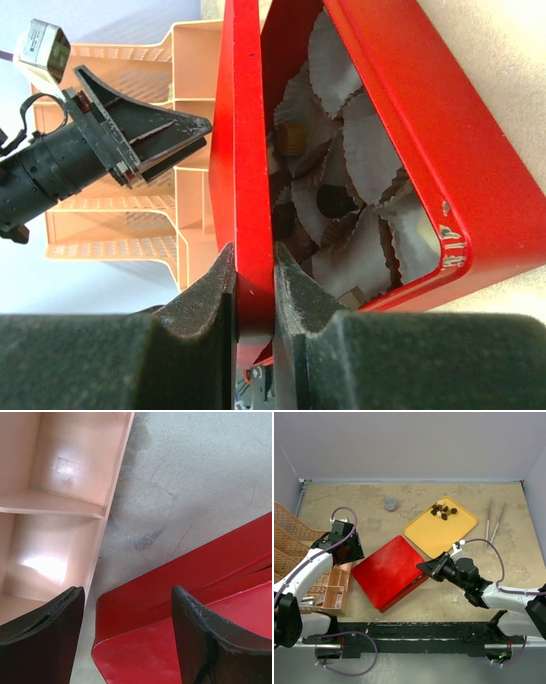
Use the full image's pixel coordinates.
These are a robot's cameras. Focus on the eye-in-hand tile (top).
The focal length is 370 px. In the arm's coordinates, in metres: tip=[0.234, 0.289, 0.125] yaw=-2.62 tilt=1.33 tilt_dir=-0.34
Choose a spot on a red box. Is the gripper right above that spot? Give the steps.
Red box: pixel (436, 145)
Spot straight below the gripper: (435, 235)
Error right in the image: about 0.026 m
Error up in the image: about 0.041 m
Image right, in the arm's axes = (cos(yaw), sin(yaw)) = (cos(-2.62), sin(-2.62)) = (-0.867, -0.498)
Image up, in the arm's axes = (-sin(yaw), cos(yaw)) = (0.498, -0.867)
Move = error right * image right + error up * image up = 0.026 * (-0.867, -0.498) + 0.041 * (0.498, -0.867) = (-0.002, -0.048) m
New position = tip + move = (0.234, 0.289) + (-0.002, -0.048) = (0.232, 0.241) m
Distance to move = sqrt((-0.002)^2 + (-0.048)^2) = 0.048 m
Lined up (within 0.02 m)? 0.048 >= 0.02, so no
